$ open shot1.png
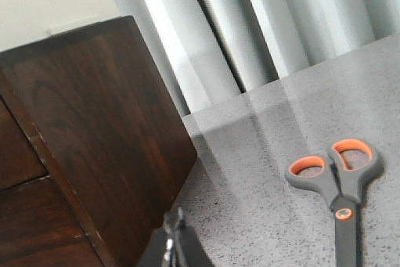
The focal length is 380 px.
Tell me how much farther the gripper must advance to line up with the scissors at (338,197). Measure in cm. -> Roughly 16.1 centimeters
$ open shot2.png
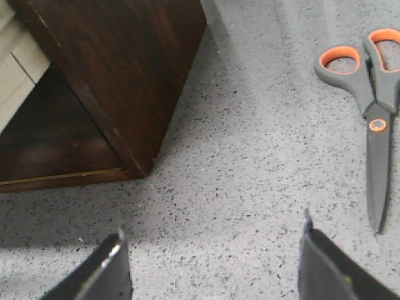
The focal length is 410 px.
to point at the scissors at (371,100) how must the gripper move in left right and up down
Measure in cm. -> 11.7 centimeters to the right / 0.0 centimeters up
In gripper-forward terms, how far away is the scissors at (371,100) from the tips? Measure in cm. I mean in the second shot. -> Roughly 18.9 centimeters
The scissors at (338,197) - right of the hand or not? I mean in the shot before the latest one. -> Yep
